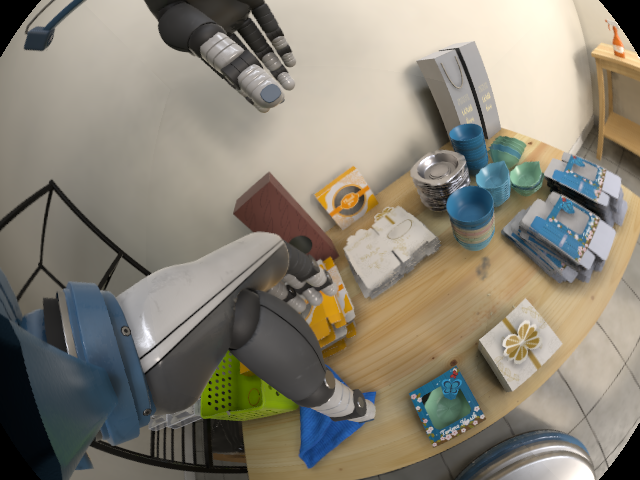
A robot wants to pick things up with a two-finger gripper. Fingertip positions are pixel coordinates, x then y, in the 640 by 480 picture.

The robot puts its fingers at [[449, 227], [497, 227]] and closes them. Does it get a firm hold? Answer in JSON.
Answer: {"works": true}

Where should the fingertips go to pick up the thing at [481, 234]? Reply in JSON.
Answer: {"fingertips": [[449, 230], [497, 223]]}

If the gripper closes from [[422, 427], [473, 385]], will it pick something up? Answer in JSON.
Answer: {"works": true}

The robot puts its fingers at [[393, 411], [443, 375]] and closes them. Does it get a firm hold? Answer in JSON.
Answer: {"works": false, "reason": "finger_hits_object"}

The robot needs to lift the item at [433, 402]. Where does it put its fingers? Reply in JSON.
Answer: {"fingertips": [[419, 421], [476, 389]]}

